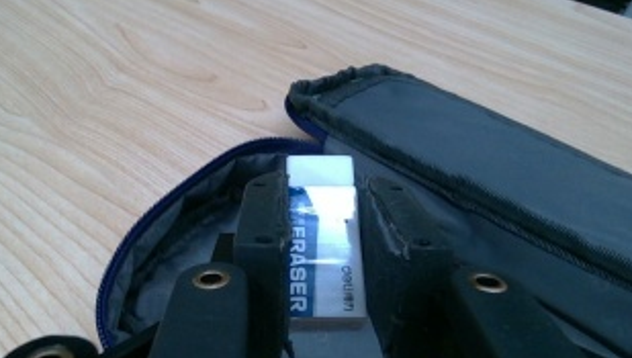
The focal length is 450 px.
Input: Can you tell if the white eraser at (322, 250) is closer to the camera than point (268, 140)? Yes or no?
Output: yes
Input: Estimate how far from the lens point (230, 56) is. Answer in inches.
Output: 11.5 inches
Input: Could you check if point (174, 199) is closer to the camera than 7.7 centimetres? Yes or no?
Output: no
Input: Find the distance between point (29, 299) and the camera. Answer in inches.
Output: 7.0 inches
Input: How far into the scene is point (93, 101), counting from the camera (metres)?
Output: 0.260 metres
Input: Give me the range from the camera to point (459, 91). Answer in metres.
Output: 0.278 metres
